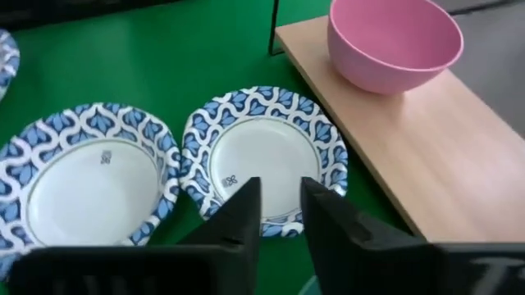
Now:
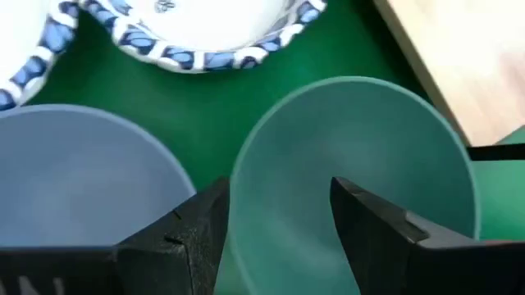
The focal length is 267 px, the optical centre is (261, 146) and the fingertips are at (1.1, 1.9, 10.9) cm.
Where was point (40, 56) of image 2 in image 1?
[150, 222]
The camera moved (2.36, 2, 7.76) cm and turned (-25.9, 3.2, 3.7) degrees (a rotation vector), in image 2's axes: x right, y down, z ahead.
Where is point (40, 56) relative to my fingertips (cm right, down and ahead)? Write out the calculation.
Same point in image 1: (150, 222)
Lens distortion: small
Without the rotation = (150, 222) rotated by (25.9, -3.2, -3.7) degrees = (137, 107)
Parallax in x = 137 - 40 = 97 px
Pixels from centre = 137 - 261 = -124 px
Depth = (focal length * move right - pixels from centre * move ahead) / parallax = (267 * 2.36 - (-124) * 7.76) / 97 = (630.12 - (-962.24)) / 97 = 1592.36 / 97 = 16.4 cm
Right of the camera: about -13.8 cm
Down from the camera: about -5.6 cm
From the fingertips = (right, down, depth) - fingertips = (-13.8, -5.6, 16.4) - (1.1, 1.9, 10.9) = (-14.9, -7.5, 5.5) cm
Between the fingers? no
